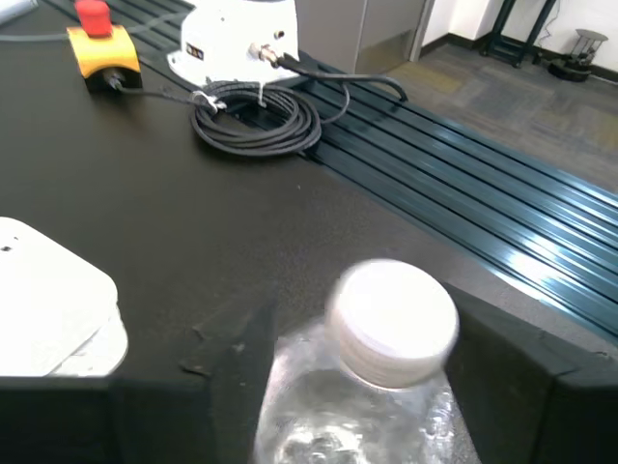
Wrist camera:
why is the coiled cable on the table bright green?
It isn't green, the coiled cable is black or dark grey.
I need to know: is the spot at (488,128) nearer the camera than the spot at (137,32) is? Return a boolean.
false
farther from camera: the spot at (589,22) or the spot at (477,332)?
the spot at (589,22)
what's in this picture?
A wrist-camera view of a dark tabletop with a clear, white-capped bottle between the gripper fingers, plus a coiled black cable, a white machine base and a yellow box with a red button near the back.
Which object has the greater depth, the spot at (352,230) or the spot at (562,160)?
the spot at (562,160)
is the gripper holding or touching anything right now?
Its dark fingers are on either side of a clear container with a white cap, and it looks to be gripped.
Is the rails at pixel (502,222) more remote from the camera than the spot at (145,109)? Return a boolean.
false
